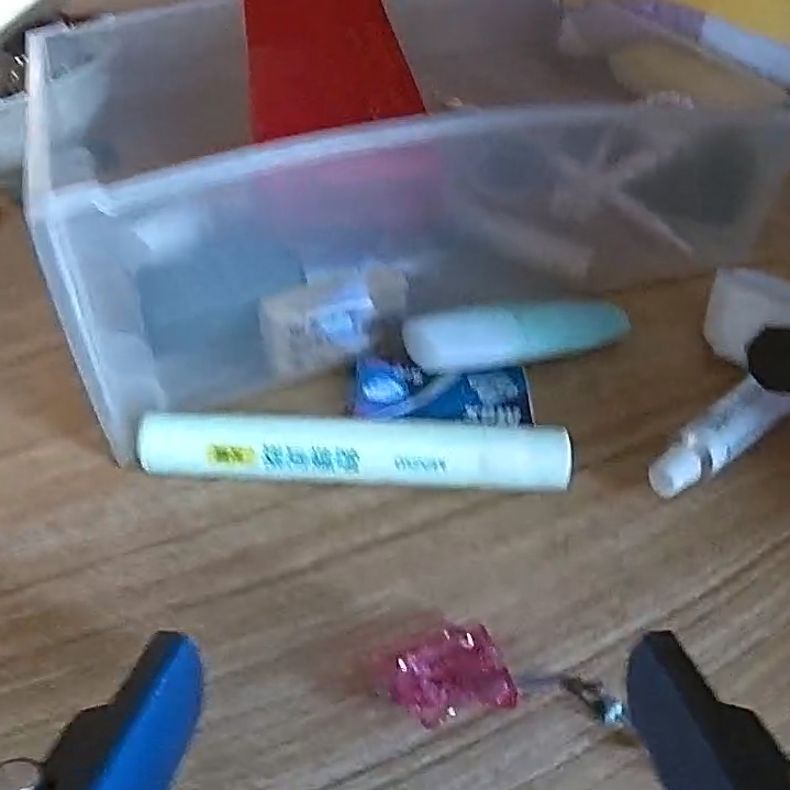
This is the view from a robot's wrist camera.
(1) The pink translucent charm at pixel (447, 669) — how wide is it in reality? Round it. Spell it out.
Solution: One inch
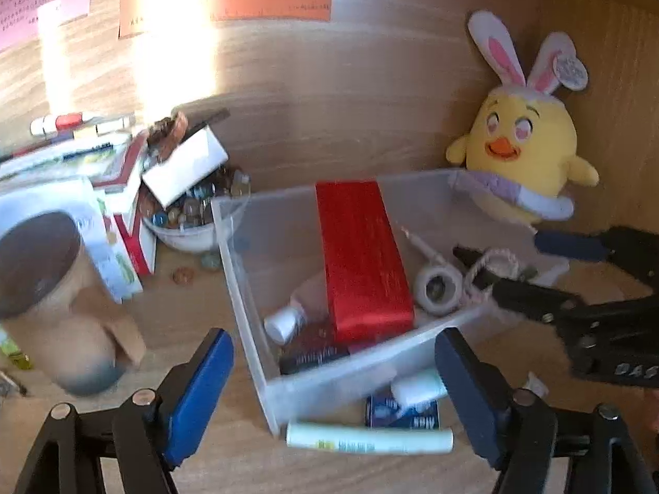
(2) The red box at pixel (370, 301) — how wide is it in reality? Round it. Spell it out.
Solution: Two inches
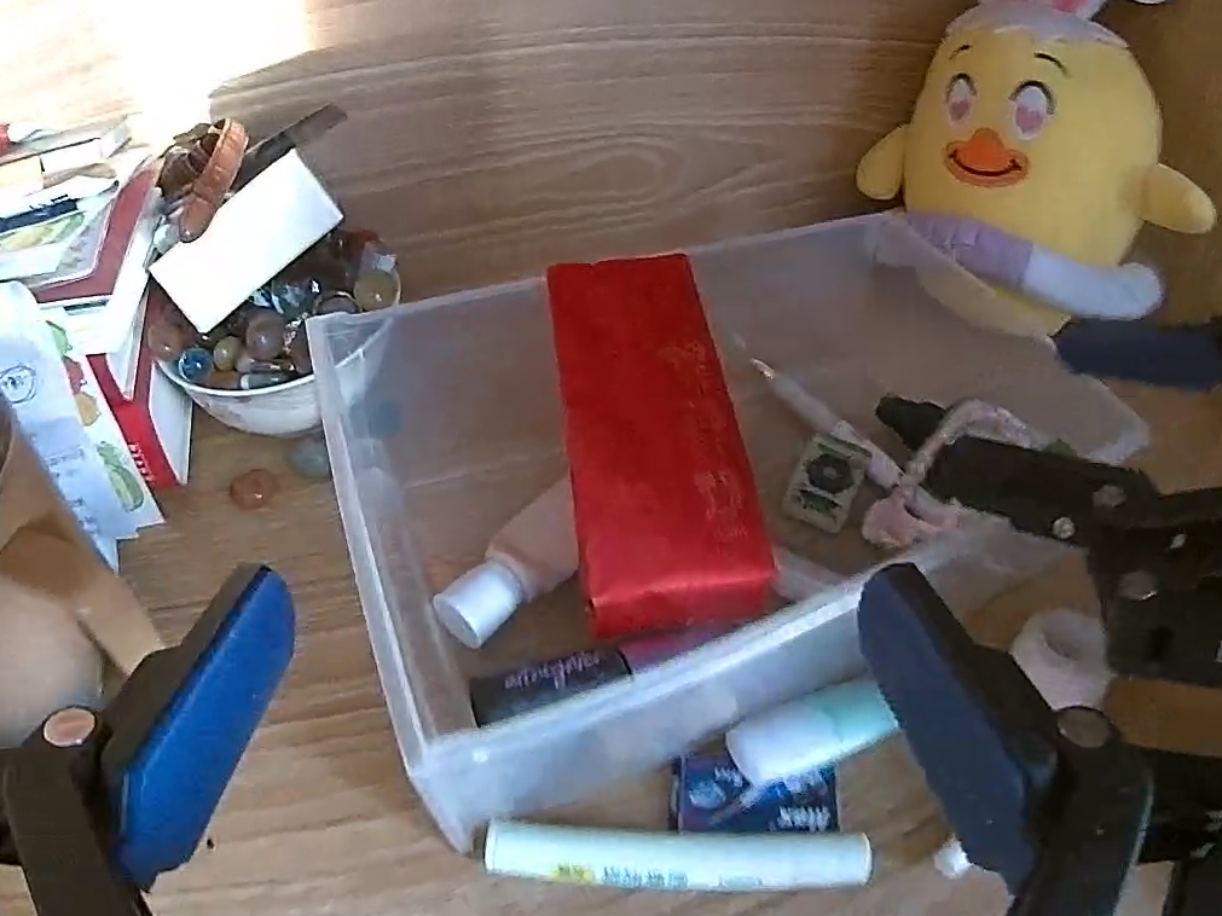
(3) The red pouch at pixel (675, 544) — how wide is it in reality? Round it. Spell it out.
Solution: Two inches
